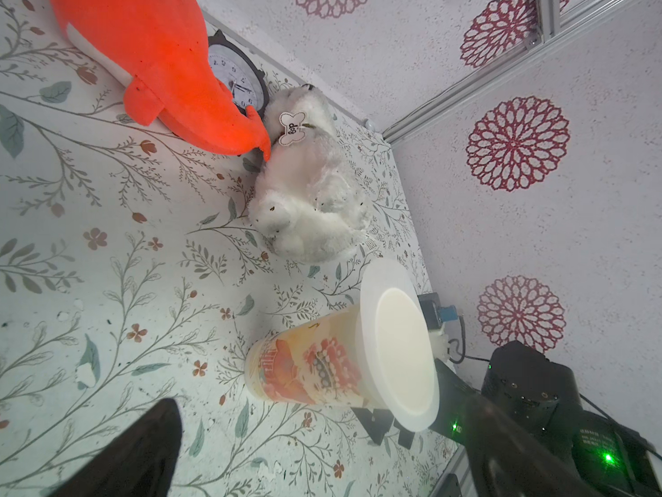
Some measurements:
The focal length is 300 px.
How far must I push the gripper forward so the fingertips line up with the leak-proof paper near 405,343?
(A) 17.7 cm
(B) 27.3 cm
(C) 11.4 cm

(C) 11.4 cm

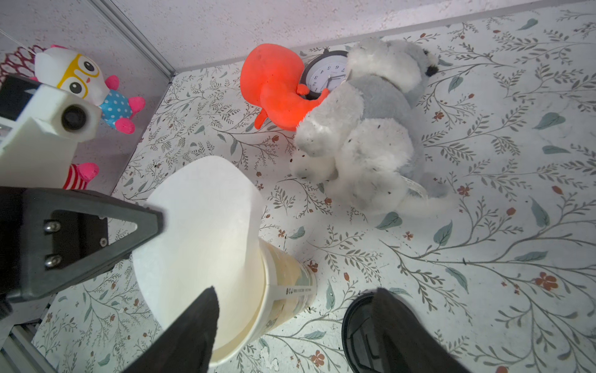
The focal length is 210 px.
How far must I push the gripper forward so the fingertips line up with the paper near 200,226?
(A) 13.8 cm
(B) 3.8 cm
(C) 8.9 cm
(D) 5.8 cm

(D) 5.8 cm

